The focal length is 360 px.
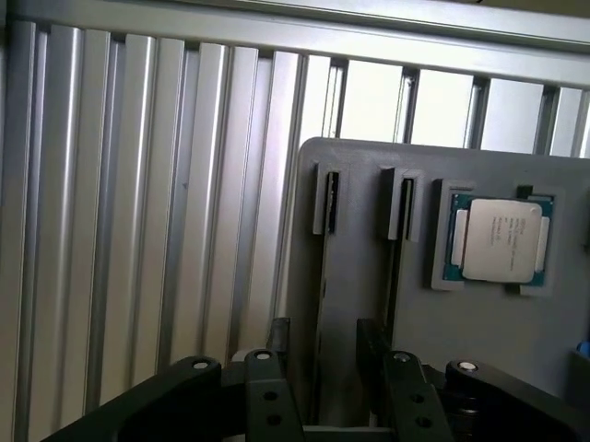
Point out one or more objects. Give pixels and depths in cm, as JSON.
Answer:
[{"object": "plate", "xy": [359, 276], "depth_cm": 20.0}, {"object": "slotted post", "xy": [330, 198], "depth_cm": 17.4}, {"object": "processor chip", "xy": [498, 239], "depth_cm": 18.5}, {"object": "ram", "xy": [320, 304], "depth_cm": 19.8}]

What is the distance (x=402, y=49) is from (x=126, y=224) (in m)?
0.184

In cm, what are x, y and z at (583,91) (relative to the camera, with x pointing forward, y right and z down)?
(20.4, 16.4, -7.6)

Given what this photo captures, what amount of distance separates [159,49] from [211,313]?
0.498 ft

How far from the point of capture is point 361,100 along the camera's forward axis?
202mm

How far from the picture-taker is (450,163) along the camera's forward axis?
196 mm

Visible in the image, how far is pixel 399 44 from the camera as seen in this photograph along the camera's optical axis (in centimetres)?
20.0

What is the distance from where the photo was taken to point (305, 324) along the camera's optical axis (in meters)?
0.205

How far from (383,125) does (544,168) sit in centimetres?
9.1

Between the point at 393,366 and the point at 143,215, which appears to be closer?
the point at 393,366

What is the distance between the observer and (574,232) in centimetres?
19.8

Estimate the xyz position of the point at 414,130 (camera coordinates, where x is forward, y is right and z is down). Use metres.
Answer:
(0.203, 0.067, -0.053)

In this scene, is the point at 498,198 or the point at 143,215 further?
the point at 143,215

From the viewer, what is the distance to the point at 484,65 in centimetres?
20.1

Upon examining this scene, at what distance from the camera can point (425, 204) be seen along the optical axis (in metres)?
0.195

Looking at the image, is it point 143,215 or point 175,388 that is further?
point 143,215

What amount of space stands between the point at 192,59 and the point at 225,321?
5.94 inches

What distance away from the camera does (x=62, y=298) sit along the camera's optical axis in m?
0.208
